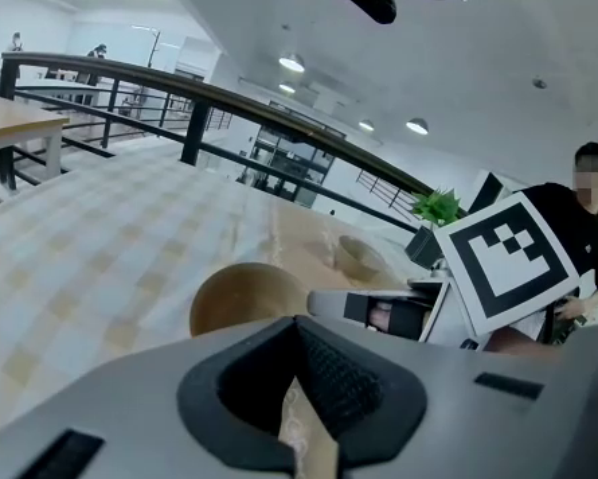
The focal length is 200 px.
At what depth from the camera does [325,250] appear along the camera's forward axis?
1.502 ft

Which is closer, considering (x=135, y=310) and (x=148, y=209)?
(x=135, y=310)

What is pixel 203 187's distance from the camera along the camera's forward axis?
452 mm

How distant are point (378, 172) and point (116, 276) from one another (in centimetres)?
91.4

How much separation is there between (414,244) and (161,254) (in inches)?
30.46

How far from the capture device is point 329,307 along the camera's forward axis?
16.4 centimetres

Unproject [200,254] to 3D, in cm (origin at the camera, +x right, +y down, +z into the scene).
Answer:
(-14.3, 2.5, 27.9)

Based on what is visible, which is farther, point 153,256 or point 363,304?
point 153,256

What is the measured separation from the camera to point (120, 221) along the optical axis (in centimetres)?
24.5

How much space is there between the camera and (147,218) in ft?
0.915

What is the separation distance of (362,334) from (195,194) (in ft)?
1.430

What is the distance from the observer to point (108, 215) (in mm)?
238

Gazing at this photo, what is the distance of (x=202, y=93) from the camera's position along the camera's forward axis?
1.977 ft

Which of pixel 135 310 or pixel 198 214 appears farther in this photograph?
pixel 198 214

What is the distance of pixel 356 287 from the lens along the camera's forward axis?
0.389 m

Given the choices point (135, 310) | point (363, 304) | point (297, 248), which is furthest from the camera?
point (297, 248)

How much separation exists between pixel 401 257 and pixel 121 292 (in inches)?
28.05

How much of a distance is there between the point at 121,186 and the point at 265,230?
0.996ft

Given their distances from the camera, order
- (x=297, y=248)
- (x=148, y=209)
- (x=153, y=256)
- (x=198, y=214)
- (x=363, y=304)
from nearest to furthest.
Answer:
1. (x=363, y=304)
2. (x=153, y=256)
3. (x=148, y=209)
4. (x=198, y=214)
5. (x=297, y=248)

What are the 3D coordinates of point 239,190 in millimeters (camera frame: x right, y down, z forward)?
(-164, -135, 536)

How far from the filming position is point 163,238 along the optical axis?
266 millimetres

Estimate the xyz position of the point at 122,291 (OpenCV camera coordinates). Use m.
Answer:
(-0.190, 0.061, 0.178)

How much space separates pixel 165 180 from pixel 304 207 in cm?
40.6
